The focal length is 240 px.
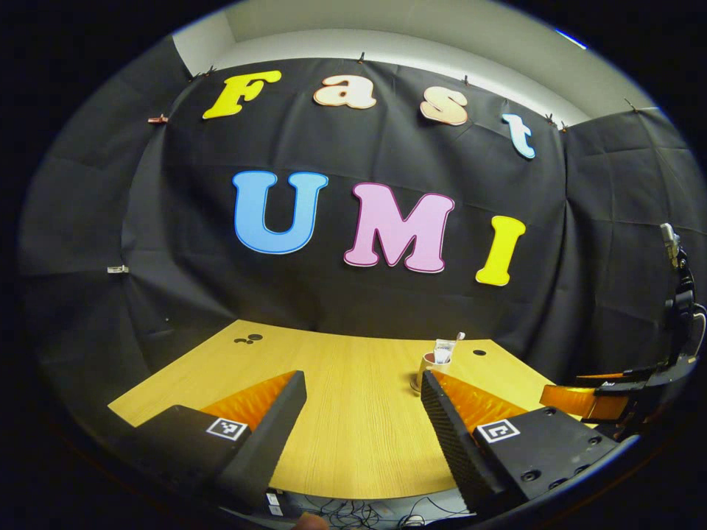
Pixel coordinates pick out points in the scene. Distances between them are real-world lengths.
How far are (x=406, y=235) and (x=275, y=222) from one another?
447 millimetres

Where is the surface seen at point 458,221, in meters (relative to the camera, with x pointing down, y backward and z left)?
(-0.180, -0.785, -0.378)

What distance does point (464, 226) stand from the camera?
0.788 metres

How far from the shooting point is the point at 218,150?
69.9cm

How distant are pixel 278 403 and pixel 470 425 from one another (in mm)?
91

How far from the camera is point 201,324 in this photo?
0.776m

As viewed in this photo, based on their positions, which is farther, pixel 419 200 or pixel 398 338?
pixel 398 338

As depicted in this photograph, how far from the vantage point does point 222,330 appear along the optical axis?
72.6 centimetres

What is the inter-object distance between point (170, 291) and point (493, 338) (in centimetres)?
138.5

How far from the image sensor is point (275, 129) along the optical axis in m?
0.699

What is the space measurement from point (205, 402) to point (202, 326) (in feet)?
1.712

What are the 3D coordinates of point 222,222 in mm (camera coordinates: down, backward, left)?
(-176, -751, 477)

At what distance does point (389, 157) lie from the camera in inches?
28.98

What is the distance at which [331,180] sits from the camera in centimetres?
74.8

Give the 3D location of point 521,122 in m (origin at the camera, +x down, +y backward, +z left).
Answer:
(-0.766, -0.684, -0.761)

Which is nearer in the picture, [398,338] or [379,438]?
[379,438]

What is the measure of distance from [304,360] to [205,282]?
1.668 feet

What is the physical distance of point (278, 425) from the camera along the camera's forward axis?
0.266 feet

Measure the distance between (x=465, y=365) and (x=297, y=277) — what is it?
0.672m

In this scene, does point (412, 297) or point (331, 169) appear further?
point (412, 297)

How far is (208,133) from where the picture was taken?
68.2 cm
